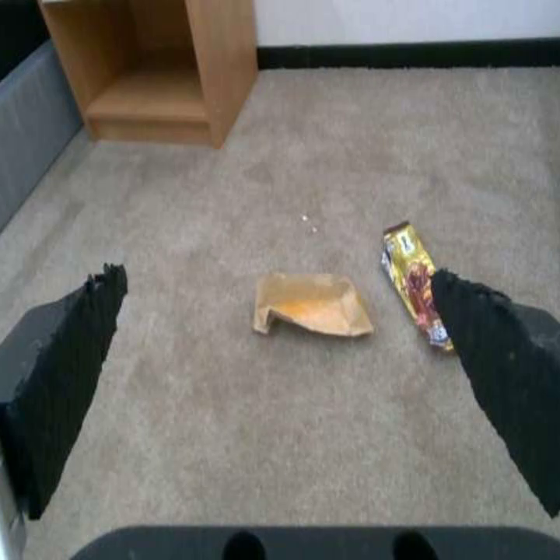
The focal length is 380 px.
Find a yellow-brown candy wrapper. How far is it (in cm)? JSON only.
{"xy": [414, 281], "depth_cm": 60.3}
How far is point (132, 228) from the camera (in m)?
0.823
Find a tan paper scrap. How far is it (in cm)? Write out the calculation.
Pixel: (311, 304)
Edges: (255, 302), (364, 306)
Size in pixels = √((364 − 255)² + (306 − 302)²) = 109 px
Actual size ≈ 16.4 cm
Distance from the camera = focal length × actual size / size in pixels = 380 × 16.4 / 109 = 57.2 cm
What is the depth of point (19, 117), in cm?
91.6
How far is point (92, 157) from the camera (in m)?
1.018
